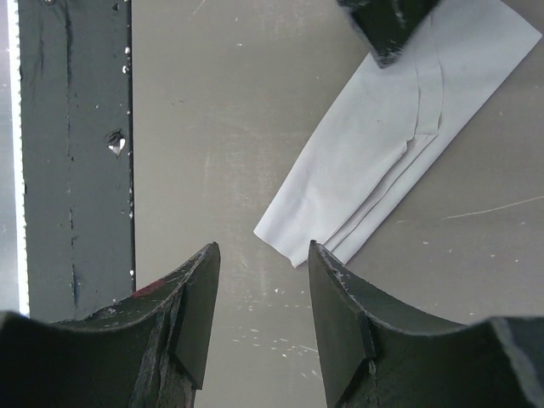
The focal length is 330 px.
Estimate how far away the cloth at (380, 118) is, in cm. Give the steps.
Physical span ≈ 8.9 cm
Opposite edges: (344, 87), (432, 163)
Apparent span = sqrt((432 - 344)^2 + (163 - 87)^2) = 116 px
Depth = focal length * physical span / apparent span = 330 * 8.9 / 116 = 25.3 cm
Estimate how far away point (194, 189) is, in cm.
29.2
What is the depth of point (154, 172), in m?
0.299
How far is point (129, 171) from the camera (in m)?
0.303
